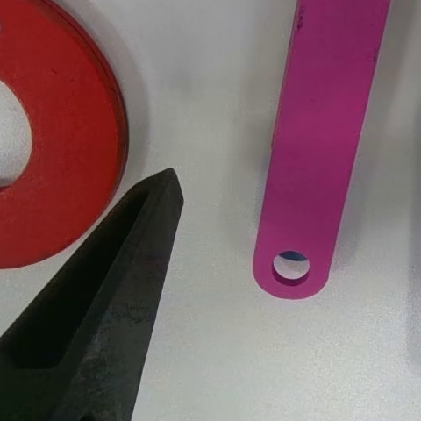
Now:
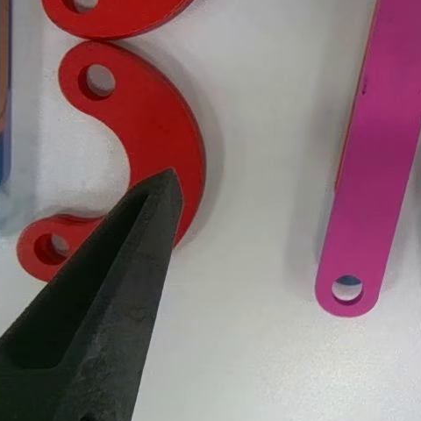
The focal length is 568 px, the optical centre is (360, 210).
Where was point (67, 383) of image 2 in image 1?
on the gripper
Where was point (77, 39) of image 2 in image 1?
out of view
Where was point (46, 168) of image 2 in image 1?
out of view
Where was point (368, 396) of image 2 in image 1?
[335, 387]
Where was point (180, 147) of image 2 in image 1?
[87, 101]
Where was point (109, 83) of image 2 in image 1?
out of view
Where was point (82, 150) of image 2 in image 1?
out of view
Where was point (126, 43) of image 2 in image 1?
out of view
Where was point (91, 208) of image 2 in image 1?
out of view
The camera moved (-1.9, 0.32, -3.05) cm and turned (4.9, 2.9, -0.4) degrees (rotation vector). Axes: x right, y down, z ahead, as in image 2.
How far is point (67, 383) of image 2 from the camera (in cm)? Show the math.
Same point in image 1: it moves with the camera, so can't triangulate
Depth ≈ 7.1 cm
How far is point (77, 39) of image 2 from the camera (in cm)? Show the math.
Same point in image 1: out of view, so can't triangulate
Depth ≈ 15.7 cm
